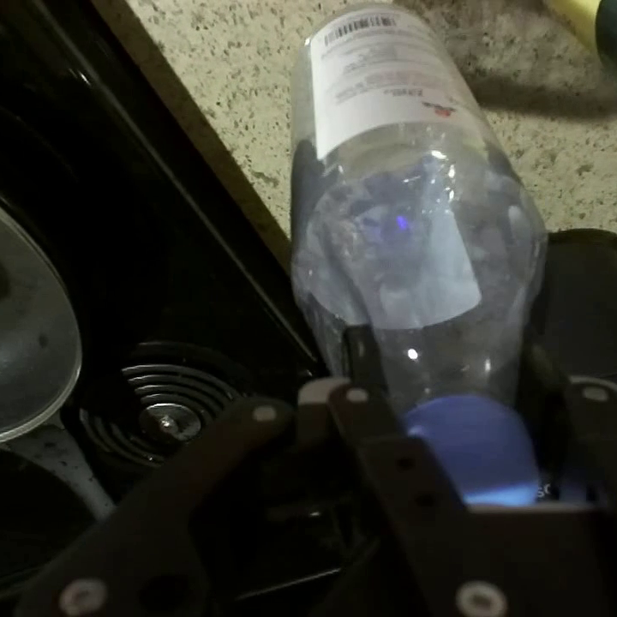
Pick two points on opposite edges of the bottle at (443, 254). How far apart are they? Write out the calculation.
Real size ≈ 7.0 cm
Edge pixels: (293, 253), (544, 255)
Apparent size = √((544 - 293)² + (255 - 253)²) = 251 px
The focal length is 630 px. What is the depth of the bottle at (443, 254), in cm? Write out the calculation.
Depth = focal length · real size / apparent size = 630 · 7.0 / 251 = 17.6 cm
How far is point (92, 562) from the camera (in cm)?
8.3
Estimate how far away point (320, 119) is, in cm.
20.8
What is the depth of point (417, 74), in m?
0.215
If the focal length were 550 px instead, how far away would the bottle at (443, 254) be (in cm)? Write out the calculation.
Depth = focal length · real size / apparent size = 550 · 7.0 / 251 = 15.3 cm
